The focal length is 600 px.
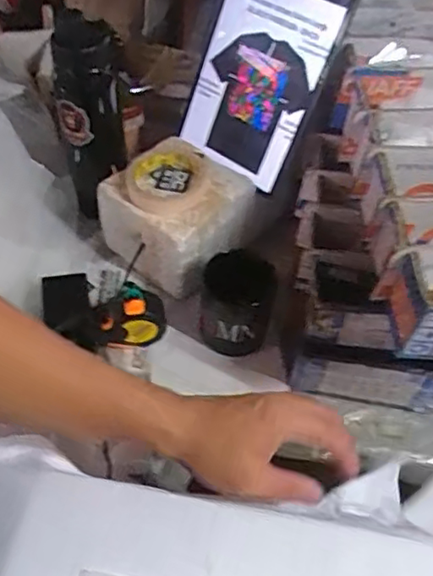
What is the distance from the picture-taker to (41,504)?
0.457 m

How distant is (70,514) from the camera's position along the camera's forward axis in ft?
1.486

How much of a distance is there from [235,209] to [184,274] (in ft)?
0.320

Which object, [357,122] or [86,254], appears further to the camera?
[86,254]

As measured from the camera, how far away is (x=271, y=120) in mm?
708

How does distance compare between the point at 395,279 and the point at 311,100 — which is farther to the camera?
the point at 311,100

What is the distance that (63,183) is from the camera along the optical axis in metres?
0.819

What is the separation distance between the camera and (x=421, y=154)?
57.6 centimetres

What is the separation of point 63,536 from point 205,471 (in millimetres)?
115

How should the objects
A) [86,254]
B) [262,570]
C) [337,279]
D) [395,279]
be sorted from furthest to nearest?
[86,254] > [337,279] > [395,279] > [262,570]

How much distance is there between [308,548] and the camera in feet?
1.467

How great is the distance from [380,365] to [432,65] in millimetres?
324

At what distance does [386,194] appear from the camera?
528 mm

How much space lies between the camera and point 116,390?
1.468 feet

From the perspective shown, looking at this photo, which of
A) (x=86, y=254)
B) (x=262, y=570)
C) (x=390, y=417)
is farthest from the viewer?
(x=86, y=254)

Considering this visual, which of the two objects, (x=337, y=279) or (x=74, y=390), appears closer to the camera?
(x=74, y=390)

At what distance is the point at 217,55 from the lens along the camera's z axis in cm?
73.5

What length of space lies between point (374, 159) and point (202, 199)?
0.205 m

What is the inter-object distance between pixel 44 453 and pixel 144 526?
11.4 centimetres

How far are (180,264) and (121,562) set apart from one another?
1.138ft

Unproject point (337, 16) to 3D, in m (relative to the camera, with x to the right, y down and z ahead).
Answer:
(0.123, -0.280, 0.631)

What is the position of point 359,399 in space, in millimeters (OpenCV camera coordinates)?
(151, 120, 659)

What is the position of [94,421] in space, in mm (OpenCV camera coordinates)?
(-90, 99, 441)
